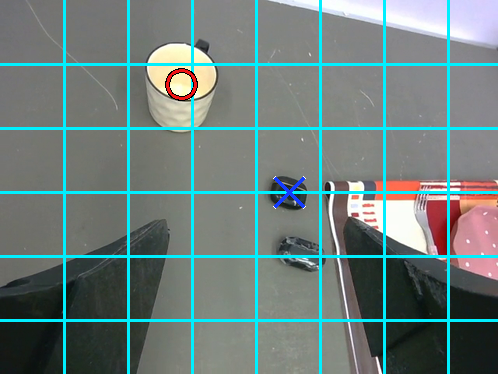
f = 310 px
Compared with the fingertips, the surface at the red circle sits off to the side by 4.1 inches to the left.
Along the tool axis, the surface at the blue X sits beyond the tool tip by 7.6 inches.
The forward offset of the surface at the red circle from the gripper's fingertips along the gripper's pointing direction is 11.9 inches.
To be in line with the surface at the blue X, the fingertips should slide 1.9 inches to the right.
